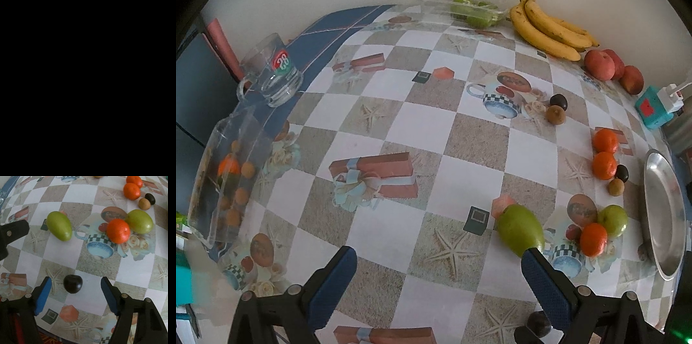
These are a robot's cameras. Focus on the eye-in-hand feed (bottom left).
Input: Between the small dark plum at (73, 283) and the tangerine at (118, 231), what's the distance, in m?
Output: Close to 0.095 meters.
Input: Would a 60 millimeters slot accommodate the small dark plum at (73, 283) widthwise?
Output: yes
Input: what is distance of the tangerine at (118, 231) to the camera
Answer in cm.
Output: About 10.7 centimeters from the camera.
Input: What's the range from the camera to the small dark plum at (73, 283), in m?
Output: Around 0.120 meters.
